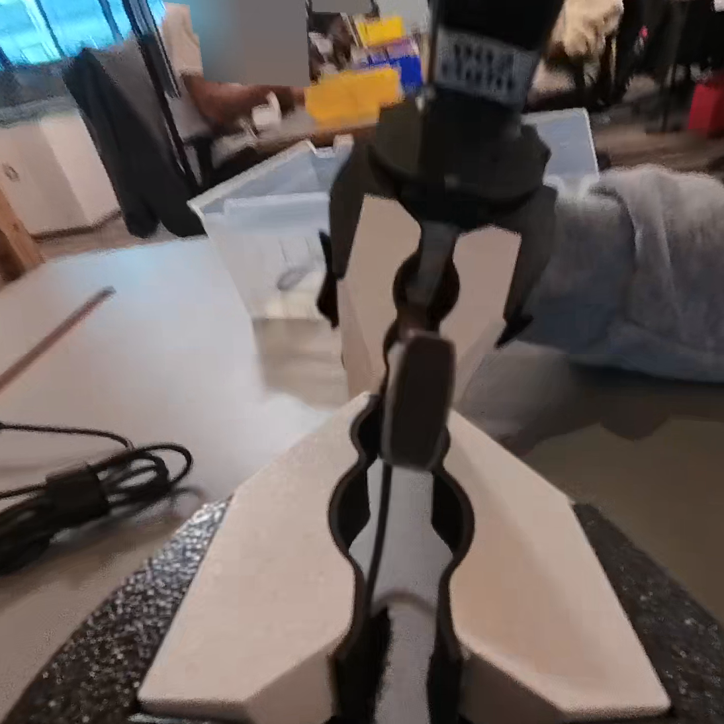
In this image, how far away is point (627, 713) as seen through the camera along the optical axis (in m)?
0.06

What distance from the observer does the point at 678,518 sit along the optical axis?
22.0cm

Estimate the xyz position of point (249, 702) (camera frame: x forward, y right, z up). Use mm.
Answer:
(58, -13, -41)

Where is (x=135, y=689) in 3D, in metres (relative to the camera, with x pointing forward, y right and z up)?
(0.061, -0.027, -0.040)

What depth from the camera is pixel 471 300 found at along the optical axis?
0.20 meters

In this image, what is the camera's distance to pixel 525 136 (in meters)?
0.24

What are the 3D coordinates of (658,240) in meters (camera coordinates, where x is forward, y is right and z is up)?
(0.279, 0.154, 0.060)

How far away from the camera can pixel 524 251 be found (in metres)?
0.22

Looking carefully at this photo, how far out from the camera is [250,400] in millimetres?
382

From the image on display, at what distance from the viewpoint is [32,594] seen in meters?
0.26

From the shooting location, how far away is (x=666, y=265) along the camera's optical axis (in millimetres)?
280

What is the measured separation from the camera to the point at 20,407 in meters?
0.44
